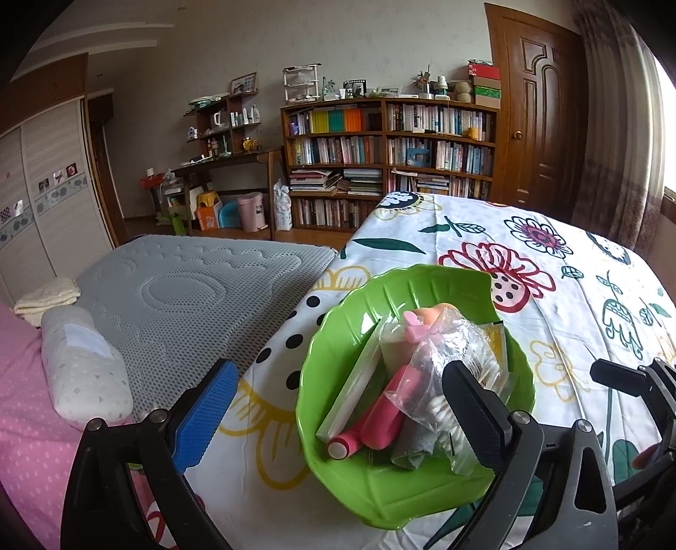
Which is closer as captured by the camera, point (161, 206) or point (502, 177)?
point (502, 177)

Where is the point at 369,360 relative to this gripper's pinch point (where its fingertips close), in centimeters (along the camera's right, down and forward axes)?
(2.4, 2.1, 6.3)

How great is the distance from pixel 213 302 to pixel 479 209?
834 millimetres

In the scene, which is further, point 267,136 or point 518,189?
point 267,136

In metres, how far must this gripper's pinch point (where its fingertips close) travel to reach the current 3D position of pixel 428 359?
0.050

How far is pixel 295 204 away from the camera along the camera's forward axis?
2.150 metres

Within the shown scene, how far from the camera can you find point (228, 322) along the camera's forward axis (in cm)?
73.8

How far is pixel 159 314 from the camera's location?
2.539ft

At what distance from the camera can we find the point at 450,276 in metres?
0.260

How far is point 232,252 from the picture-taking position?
1124 millimetres

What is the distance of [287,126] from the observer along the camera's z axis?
1761mm

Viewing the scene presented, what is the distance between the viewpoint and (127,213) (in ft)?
10.519

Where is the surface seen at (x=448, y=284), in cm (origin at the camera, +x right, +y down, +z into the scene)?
(11.6, -0.3, 26.2)

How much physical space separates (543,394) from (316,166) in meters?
2.063

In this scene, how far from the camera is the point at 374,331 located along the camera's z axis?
0.225 m

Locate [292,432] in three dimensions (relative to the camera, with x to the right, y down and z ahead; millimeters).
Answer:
(-36, 111, 175)

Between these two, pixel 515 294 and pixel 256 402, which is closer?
pixel 256 402

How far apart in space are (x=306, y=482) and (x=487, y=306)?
0.227 metres

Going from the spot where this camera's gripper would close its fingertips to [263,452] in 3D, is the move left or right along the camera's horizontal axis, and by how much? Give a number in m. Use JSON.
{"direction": "left", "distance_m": 0.057}

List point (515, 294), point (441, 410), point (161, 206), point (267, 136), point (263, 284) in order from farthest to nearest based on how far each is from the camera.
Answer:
point (161, 206), point (267, 136), point (263, 284), point (515, 294), point (441, 410)

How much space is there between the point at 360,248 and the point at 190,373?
0.551 meters

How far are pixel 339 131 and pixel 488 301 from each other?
1.896m

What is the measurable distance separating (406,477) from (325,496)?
0.056 meters

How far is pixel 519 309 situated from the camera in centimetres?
25.8

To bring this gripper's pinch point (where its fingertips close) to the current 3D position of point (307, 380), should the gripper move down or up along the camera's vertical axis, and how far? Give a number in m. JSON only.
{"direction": "down", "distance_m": 0.029}

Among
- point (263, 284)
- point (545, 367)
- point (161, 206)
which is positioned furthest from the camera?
point (161, 206)

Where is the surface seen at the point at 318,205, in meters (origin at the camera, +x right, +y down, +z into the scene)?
(-0.170, -0.680, 2.093)
